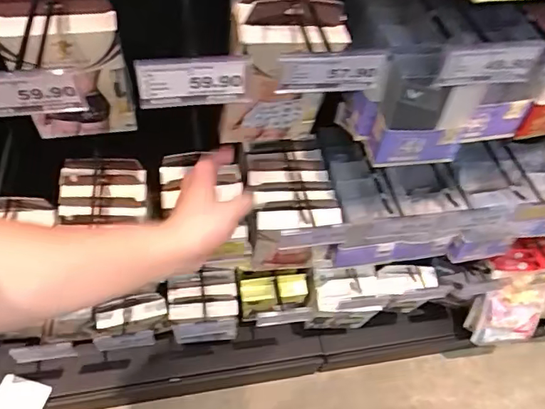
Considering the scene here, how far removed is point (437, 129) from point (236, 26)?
27.7 cm

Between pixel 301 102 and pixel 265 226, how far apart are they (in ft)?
0.677

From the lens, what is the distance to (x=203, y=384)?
45.66 inches

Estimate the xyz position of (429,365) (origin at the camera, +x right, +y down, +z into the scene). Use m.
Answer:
(0.401, 0.413, 1.265)

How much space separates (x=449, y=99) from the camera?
0.584 meters

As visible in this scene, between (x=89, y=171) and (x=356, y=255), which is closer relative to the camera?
(x=89, y=171)

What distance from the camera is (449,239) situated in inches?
34.08

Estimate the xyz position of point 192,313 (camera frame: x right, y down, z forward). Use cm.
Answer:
(-15.3, 20.9, 93.9)

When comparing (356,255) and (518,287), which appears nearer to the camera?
(356,255)

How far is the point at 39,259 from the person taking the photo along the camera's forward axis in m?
0.403

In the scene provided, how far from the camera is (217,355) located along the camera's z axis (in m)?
1.142

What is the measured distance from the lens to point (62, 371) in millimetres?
1074

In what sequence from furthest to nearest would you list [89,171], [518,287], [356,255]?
[518,287]
[356,255]
[89,171]

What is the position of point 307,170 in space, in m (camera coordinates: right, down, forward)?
(0.058, -0.056, 0.818)

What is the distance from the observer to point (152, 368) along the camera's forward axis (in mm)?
1107

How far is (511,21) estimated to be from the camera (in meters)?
0.609

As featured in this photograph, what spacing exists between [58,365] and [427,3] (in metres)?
1.012

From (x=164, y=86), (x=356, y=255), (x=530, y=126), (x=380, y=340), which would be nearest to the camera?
(x=164, y=86)

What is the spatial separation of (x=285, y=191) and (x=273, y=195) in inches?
0.86

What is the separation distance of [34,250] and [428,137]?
1.550 ft

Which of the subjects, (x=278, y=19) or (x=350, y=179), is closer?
(x=278, y=19)

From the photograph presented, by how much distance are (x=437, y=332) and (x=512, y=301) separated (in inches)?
8.28

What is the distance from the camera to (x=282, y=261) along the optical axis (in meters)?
0.873
